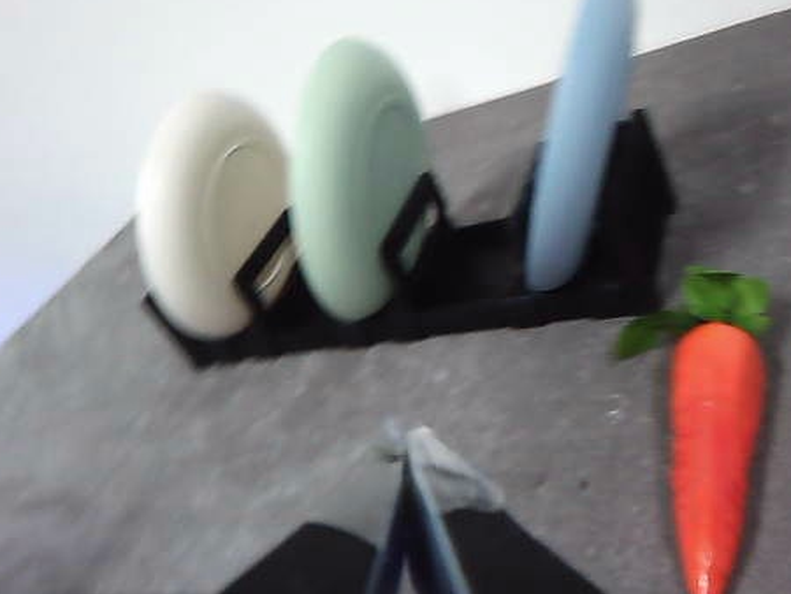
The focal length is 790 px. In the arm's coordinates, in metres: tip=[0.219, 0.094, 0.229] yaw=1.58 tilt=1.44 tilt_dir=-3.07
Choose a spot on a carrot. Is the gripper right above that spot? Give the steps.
Carrot: pixel (714, 454)
Spot straight below the gripper: below the image
Offset right in the image: about 0.070 m
Offset up in the image: about 0.164 m
Image right, in the arm's axes = (cos(yaw), sin(yaw)) = (cos(1.58), sin(1.58)) = (-0.009, 1.000)
Image up, in the arm's axes = (-sin(yaw), cos(yaw)) = (-1.000, -0.009)
Move = offset right * image right + offset up * image up = 0.070 * (-0.009, 1.000) + 0.164 * (-1.000, -0.009) = (-0.165, 0.069) m
Goal = tip + move = (0.219, 0.094) + (-0.165, 0.069) = (0.054, 0.163) m
Length of the move = sqrt((-0.165)^2 + 0.069^2) = 0.179 m
Lined up (within 0.02 m)? 0.179 >= 0.02, so no
